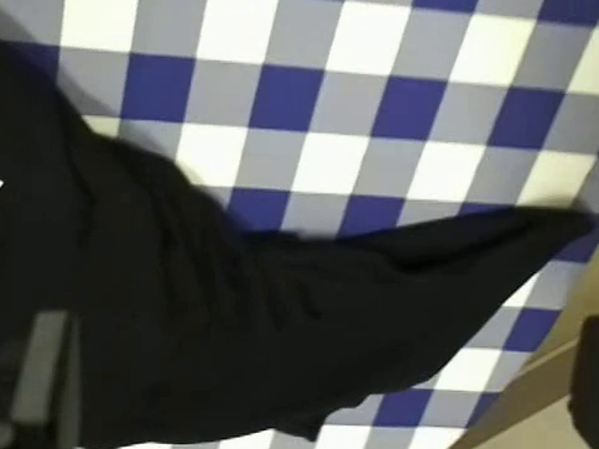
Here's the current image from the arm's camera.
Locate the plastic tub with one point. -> I can't answer that: there isn't a plastic tub in the photo.
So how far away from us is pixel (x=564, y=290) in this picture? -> Somewhere near 28.3 in.
